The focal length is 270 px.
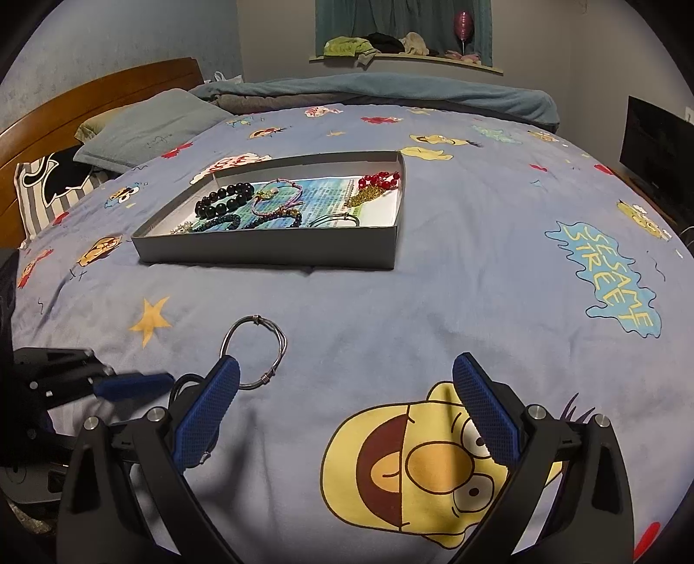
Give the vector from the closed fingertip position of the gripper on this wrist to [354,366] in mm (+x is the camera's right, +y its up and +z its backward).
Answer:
(5, -7, -9)

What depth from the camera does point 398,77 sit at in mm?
902

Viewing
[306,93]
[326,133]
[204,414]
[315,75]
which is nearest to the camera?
[204,414]

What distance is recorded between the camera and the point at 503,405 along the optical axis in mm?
68

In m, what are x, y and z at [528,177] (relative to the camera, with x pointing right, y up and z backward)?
(0.297, 0.172, -0.327)

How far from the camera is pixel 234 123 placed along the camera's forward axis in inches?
31.84

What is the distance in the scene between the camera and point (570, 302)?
15.3cm

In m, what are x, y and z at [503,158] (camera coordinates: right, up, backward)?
(0.303, 0.240, -0.399)

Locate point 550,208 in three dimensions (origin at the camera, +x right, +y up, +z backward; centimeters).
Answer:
(26.2, 9.6, -25.2)

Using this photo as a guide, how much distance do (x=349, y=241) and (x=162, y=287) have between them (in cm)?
17.8

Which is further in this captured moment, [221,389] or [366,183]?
[366,183]

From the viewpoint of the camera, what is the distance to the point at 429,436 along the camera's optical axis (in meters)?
0.109

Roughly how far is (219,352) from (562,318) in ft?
0.786

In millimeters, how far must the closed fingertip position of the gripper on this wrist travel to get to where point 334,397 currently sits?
22

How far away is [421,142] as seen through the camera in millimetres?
472

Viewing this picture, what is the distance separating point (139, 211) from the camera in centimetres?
36.9

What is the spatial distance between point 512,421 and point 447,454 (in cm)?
5.6

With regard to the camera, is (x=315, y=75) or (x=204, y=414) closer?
(x=204, y=414)

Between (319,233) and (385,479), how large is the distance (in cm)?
15.4

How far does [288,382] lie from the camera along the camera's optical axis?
13.8cm

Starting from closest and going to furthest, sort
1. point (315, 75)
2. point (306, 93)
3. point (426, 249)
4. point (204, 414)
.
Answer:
point (204, 414), point (426, 249), point (306, 93), point (315, 75)

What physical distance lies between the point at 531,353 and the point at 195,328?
0.741 feet

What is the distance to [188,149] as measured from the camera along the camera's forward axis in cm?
63.6

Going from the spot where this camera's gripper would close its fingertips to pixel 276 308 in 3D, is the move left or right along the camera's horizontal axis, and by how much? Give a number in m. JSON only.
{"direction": "left", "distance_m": 0.046}

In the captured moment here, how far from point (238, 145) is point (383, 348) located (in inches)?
26.48

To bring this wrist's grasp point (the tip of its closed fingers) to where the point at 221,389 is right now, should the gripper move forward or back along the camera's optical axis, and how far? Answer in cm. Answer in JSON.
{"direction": "back", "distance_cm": 3.7}
